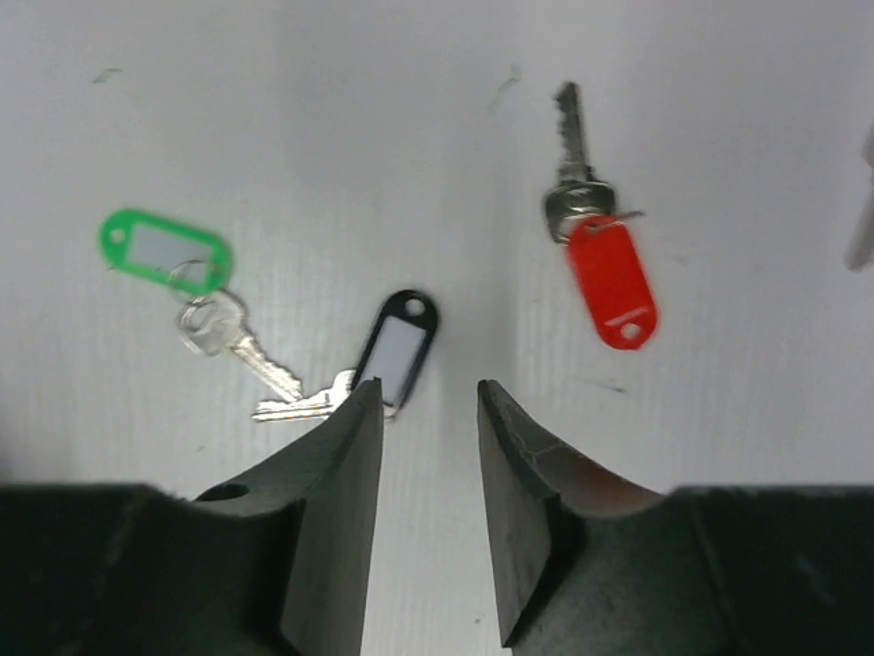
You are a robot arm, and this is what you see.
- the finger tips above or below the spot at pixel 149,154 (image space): below
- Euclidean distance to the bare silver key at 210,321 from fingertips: 0.094 metres
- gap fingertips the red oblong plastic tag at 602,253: 0.079 metres
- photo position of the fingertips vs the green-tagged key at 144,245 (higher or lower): lower
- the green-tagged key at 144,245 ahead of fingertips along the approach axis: 0.063 metres
